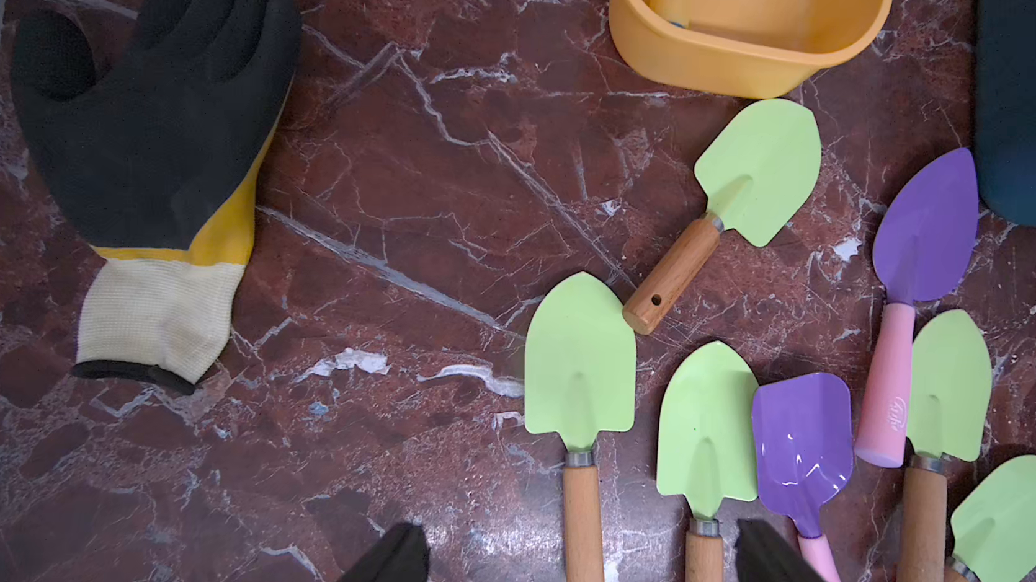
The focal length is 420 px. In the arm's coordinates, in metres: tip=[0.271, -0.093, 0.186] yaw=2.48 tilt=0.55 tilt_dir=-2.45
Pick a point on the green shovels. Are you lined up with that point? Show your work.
Green shovels: at (579, 357)
Spot straight below the gripper: (544, 412)
Error right in the image ≈ 0.022 m
Error up in the image ≈ 0.031 m
Image right, in the arm's axes = (cos(yaw), sin(yaw)) = (cos(2.48), sin(2.48)) = (-0.789, 0.614)
Image up, in the arm's axes = (-sin(yaw), cos(yaw)) = (-0.614, -0.789)
Move = error right × image right + error up × image up = 0.022 × (-0.789, 0.614) + 0.031 × (-0.614, -0.789) = (-0.036, -0.011) m
New position = tip + move = (0.271, -0.093) + (-0.036, -0.011) = (0.235, -0.104) m
Length of the move = √((-0.036)² + (-0.011)²) = 0.038 m
Lined up (within 0.02 m)? 0.038 ≥ 0.02, so no
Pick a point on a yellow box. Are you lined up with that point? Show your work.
Yellow box: at (744, 77)
Spot straight below the gripper: (544, 412)
Error right in the image ≈ 0.121 m
Error up in the image ≈ 0.190 m
Image right, in the arm's axes = (cos(yaw), sin(yaw)) = (cos(2.48), sin(2.48)) = (-0.789, 0.614)
Image up, in the arm's axes = (-sin(yaw), cos(yaw)) = (-0.614, -0.789)
Move = error right × image right + error up × image up = 0.121 × (-0.789, 0.614) + 0.190 × (-0.614, -0.789) = (-0.212, -0.076) m
New position = tip + move = (0.271, -0.093) + (-0.212, -0.076) = (0.059, -0.169) m
Length of the move = √((-0.212)² + (-0.076)²) = 0.225 m
Lined up (within 0.02 m)? 0.225 ≥ 0.02, so no
